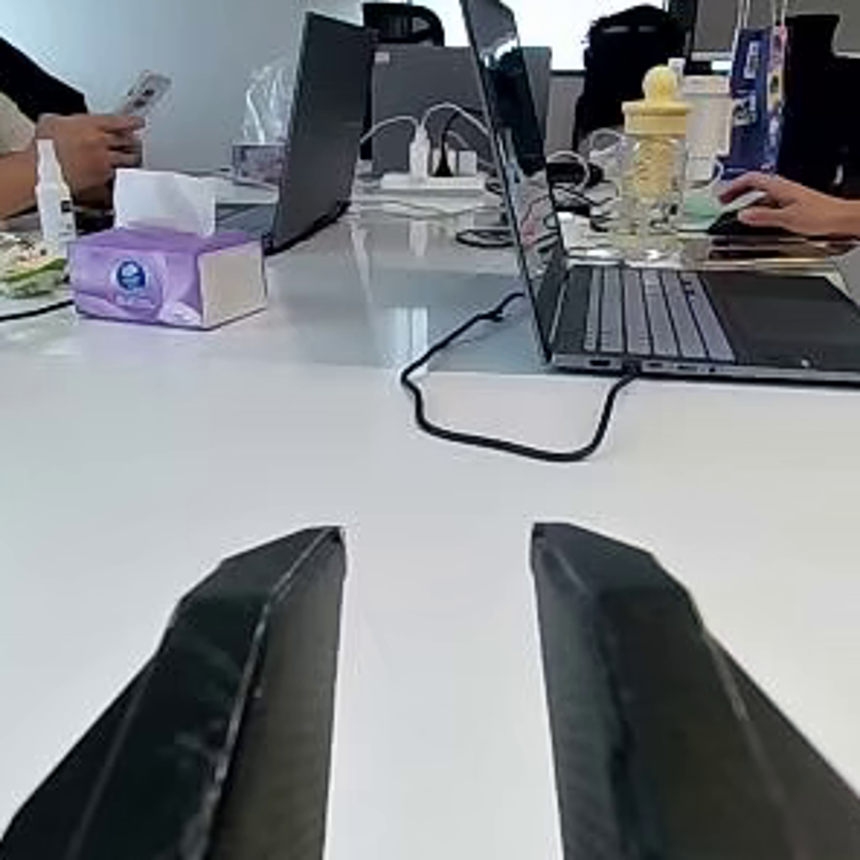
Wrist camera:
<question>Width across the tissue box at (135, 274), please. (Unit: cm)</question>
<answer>7.0 centimetres</answer>
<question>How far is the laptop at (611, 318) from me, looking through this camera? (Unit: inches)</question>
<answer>26.1 inches</answer>
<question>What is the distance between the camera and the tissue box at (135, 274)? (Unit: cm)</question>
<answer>67.4 centimetres</answer>
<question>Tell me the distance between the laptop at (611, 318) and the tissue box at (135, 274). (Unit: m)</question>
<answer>0.364 metres</answer>
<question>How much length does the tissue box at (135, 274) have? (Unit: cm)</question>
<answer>14.5 centimetres</answer>
